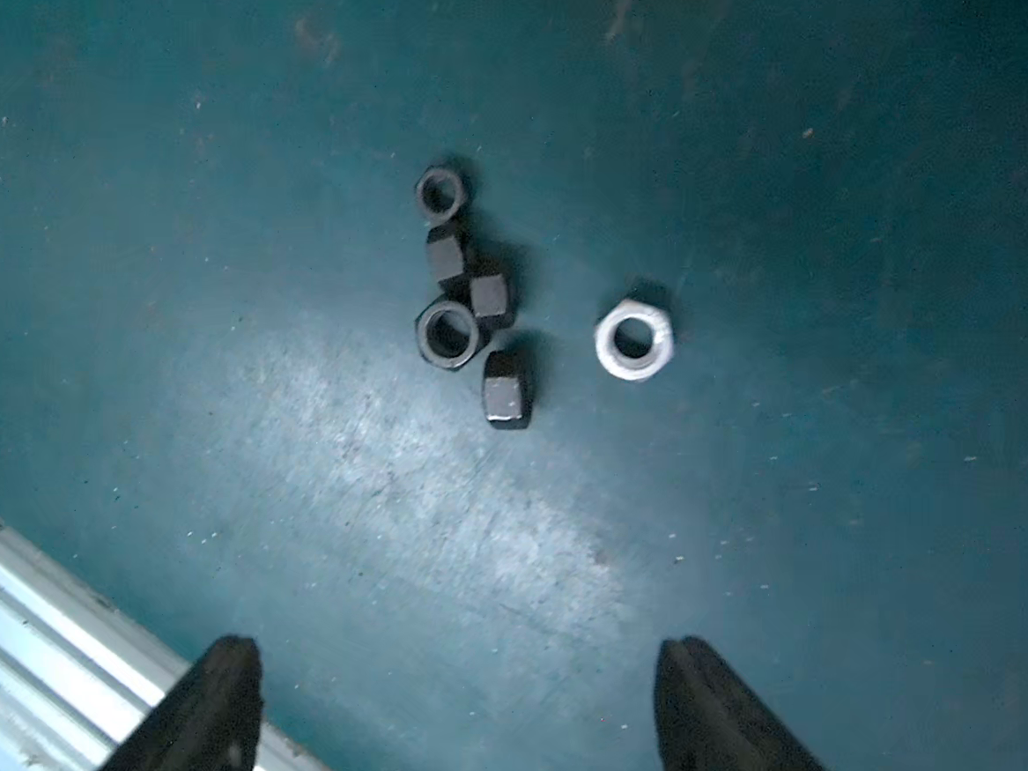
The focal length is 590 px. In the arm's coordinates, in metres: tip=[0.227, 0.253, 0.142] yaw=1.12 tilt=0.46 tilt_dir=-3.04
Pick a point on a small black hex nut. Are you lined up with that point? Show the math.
Small black hex nut: pixel (506, 396)
Where the gripper would land: (533, 461)
Offset right in the picture: about -0.009 m
Offset up in the picture: about 0.025 m
Picture right, in the arm's axes = (cos(yaw), sin(yaw)) = (cos(1.12), sin(1.12)) = (0.436, 0.900)
Picture up, in the arm's axes = (-sin(yaw), cos(yaw)) = (-0.900, 0.436)
Move = offset right * picture right + offset up * picture up = -0.009 * (0.436, 0.900) + 0.025 * (-0.900, 0.436) = (-0.026, 0.003) m
Goal = tip + move = (0.227, 0.253) + (-0.026, 0.003) = (0.201, 0.256) m
Distance to move = sqrt((-0.026)^2 + 0.003^2) = 0.026 m
Lined up (within 0.02 m)? 0.026 >= 0.02, so no
